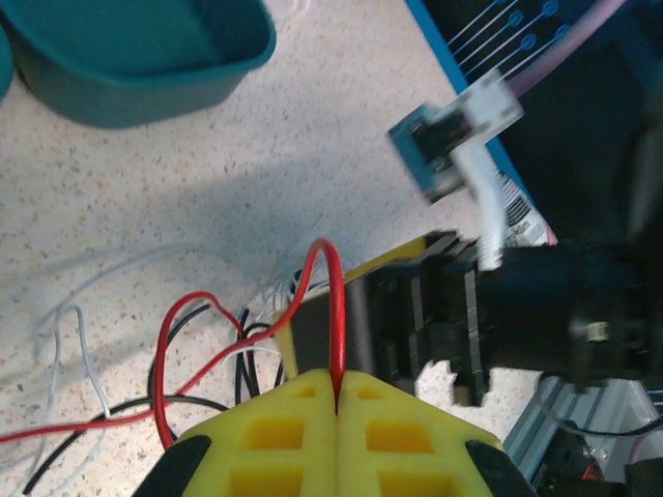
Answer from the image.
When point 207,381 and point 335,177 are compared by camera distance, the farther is point 335,177.
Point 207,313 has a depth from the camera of 0.258 m.
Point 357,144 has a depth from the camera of 0.401 m.
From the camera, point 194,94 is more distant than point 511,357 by 0.091 m.
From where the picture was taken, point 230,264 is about 0.278 m away.
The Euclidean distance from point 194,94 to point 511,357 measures 0.236 m.
